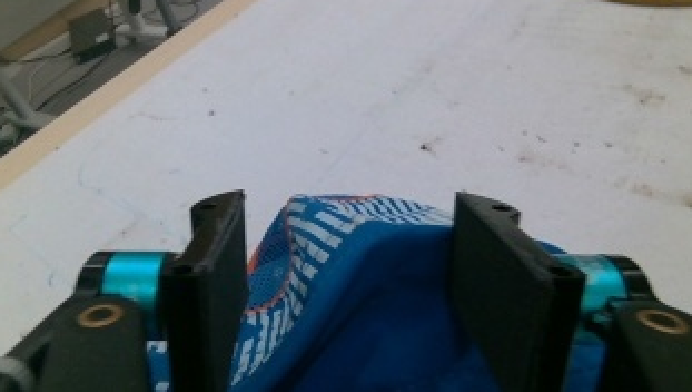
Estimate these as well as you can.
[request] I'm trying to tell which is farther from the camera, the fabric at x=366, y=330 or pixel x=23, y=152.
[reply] pixel x=23, y=152
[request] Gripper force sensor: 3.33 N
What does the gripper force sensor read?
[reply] The gripper force sensor reads 3.33 N.
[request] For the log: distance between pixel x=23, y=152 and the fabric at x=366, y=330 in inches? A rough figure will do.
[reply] 16
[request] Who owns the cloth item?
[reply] Can't tell from the photo.
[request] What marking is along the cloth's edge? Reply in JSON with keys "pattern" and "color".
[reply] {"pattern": "stripes", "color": "white"}
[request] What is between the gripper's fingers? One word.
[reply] Cloth
